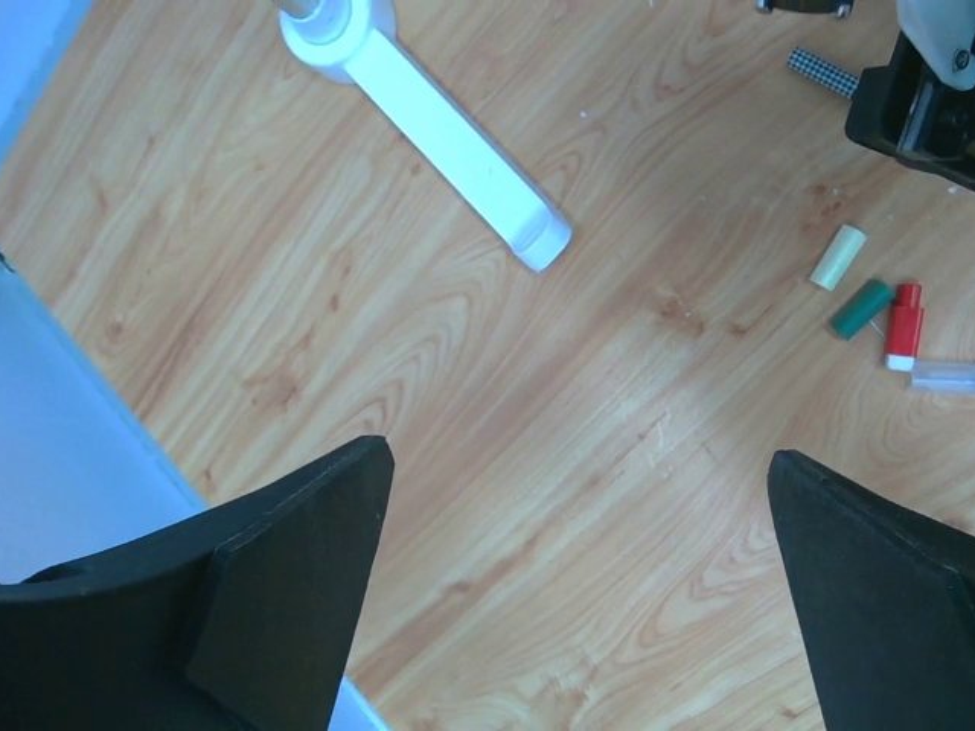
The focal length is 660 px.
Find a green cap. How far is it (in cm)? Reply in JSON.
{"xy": [873, 297], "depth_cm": 30.9}
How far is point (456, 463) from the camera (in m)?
0.39
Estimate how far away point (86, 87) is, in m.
0.44
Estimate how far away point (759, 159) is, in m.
0.33
